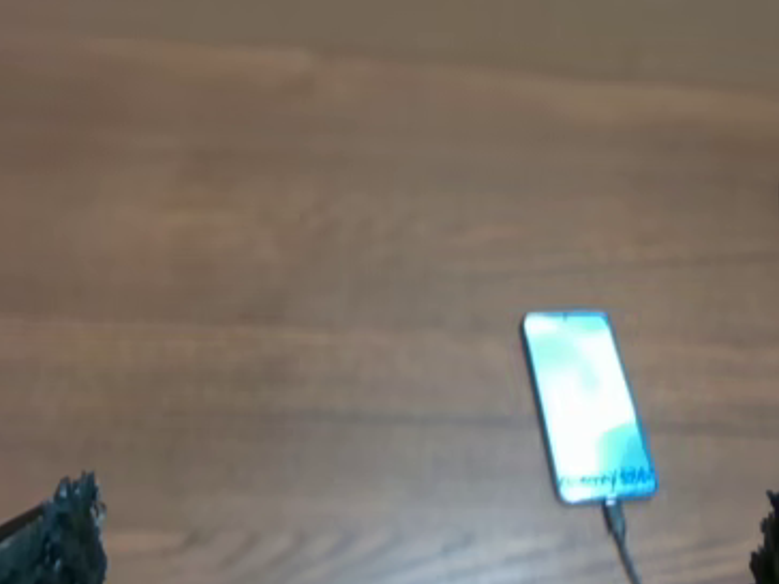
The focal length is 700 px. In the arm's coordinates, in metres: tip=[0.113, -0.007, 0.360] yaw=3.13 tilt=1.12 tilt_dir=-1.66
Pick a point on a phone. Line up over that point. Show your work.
Phone: pixel (596, 437)
Spot straight below the gripper: below the picture
Error right in the picture ≈ 0.178 m
Error up in the picture ≈ 0.198 m
Picture right, in the arm's axes = (cos(yaw), sin(yaw)) = (cos(3.13), sin(3.13)) = (-1.000, 0.012)
Picture up, in the arm's axes = (-sin(yaw), cos(yaw)) = (-0.012, -1.000)
Move = error right × picture right + error up × picture up = 0.178 × (-1.000, 0.012) + 0.198 × (-0.012, -1.000) = (-0.180, -0.196) m
Goal = tip + move = (0.113, -0.007) + (-0.180, -0.196) = (-0.067, -0.203) m
Distance to move = √((-0.180)² + (-0.196)²) = 0.266 m
Lined up before moving (within 0.02 m)? 0.266 ≥ 0.02, so no
